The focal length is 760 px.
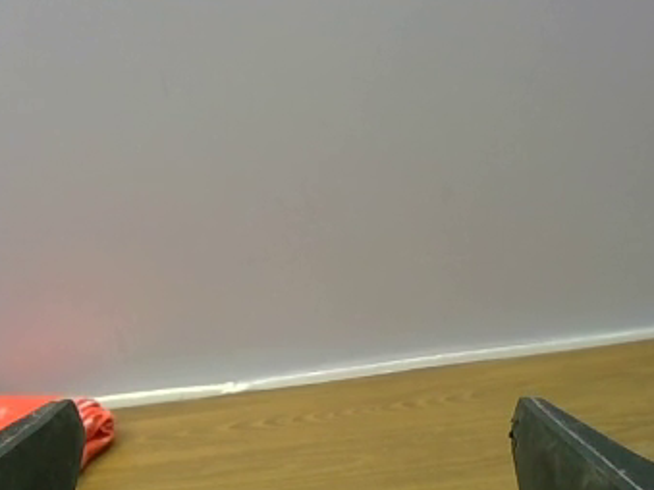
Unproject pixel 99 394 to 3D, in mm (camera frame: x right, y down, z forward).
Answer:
(-266, 175, 870)

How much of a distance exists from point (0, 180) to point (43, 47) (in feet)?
0.486

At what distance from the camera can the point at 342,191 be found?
74.6 cm

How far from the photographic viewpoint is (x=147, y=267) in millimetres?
800

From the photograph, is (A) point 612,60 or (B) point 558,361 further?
(B) point 558,361

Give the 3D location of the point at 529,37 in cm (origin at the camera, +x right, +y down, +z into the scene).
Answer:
(17.6, -17.9, 67.6)

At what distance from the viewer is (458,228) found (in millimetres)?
748

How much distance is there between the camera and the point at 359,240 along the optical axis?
2.506 ft

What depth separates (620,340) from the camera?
0.751 m

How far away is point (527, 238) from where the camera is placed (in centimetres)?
74.6

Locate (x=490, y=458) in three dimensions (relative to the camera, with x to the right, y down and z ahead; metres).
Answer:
(0.136, 0.177, 0.616)

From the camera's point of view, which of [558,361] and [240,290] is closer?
[558,361]

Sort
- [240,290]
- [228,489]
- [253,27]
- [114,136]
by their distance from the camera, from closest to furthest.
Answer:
[228,489], [253,27], [114,136], [240,290]

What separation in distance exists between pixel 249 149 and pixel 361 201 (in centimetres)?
11.9

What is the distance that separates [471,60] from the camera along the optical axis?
2.255ft

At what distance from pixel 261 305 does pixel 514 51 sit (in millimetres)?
352

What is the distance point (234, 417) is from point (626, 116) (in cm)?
47.1

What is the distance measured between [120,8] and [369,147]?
257 mm

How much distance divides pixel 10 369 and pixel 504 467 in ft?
1.904

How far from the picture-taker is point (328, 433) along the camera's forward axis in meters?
0.701

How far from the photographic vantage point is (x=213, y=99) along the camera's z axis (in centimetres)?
72.4

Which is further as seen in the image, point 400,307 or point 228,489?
point 400,307

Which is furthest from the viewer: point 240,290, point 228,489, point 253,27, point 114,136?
point 240,290
